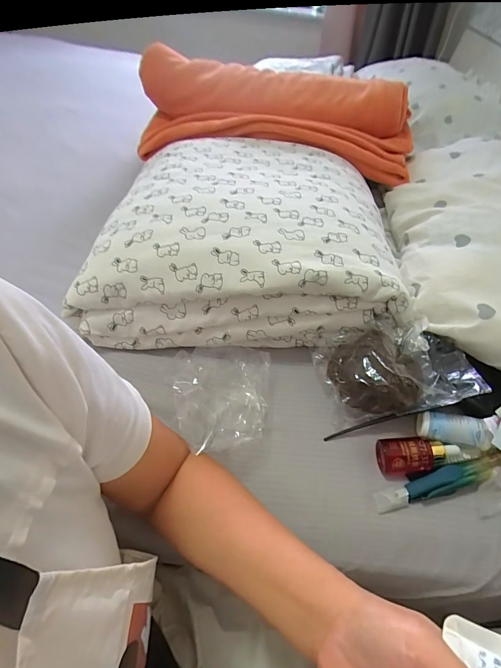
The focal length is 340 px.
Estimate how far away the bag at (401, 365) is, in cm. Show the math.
Edges: (332, 396), (463, 351)
Real size ≈ 17.3 cm
Apparent size = √((463 − 332)² + (396 − 351)²) = 139 px
Distance = focal length × real size ÷ apparent size = 340 × 17.3 ÷ 139 = 42.3 cm
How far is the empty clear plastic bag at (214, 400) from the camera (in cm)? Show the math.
Edges: (218, 347), (218, 452)
Real size ≈ 12.3 cm
Apparent size = 452 − 347 = 105 px
Distance = focal length × real size ÷ apparent size = 340 × 12.3 ÷ 105 = 39.8 cm
